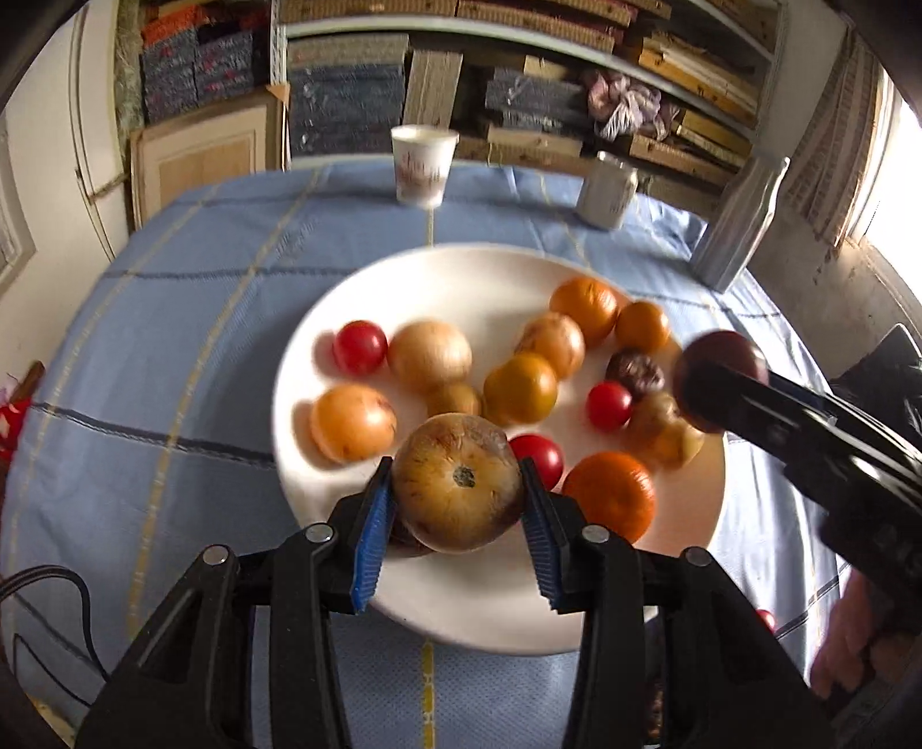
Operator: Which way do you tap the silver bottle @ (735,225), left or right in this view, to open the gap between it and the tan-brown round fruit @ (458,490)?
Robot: Right.
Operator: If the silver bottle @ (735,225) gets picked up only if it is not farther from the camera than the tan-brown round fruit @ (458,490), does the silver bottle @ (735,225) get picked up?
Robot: No.
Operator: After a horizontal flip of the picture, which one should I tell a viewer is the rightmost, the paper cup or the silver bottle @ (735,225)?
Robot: The paper cup.
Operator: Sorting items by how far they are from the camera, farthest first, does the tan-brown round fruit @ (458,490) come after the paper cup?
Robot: Yes.
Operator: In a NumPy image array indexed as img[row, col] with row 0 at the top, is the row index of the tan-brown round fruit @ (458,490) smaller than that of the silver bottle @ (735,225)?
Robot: No.
